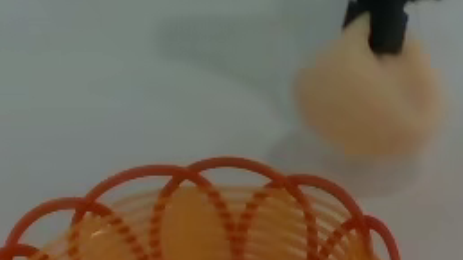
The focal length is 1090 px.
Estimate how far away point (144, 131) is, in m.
0.492
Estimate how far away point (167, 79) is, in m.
0.532
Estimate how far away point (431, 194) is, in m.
0.439
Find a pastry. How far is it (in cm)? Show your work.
Position in the image: (368, 103)
Endpoints: (326, 47), (424, 145)
Size in the image = sqrt((424 - 326)^2 + (145 - 47)^2) = 139 px
Actual size ≈ 5.4 cm
Depth = focal length * actual size / size in the image = 1090 * 5.4 / 139 = 42.3 cm
